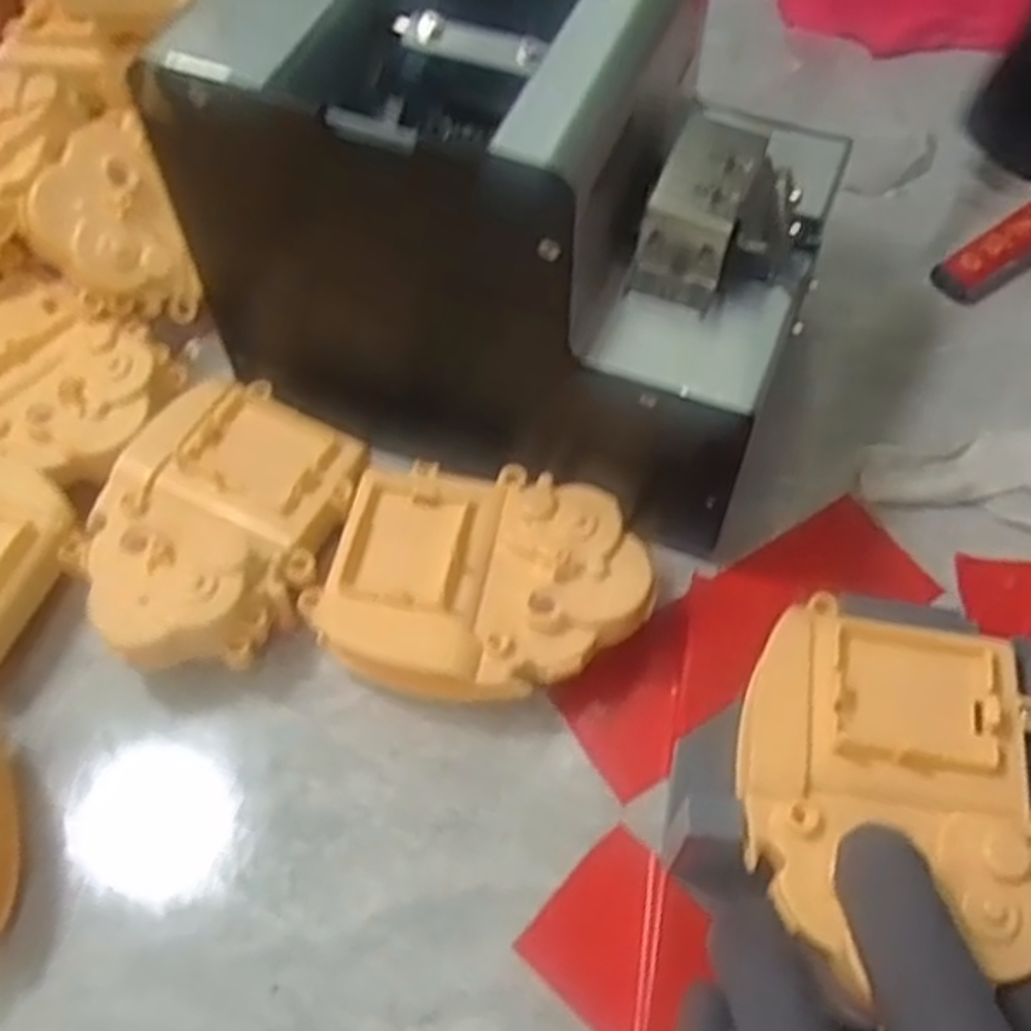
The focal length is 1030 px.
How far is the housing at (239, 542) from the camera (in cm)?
34.1
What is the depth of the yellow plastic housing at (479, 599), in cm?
32.6
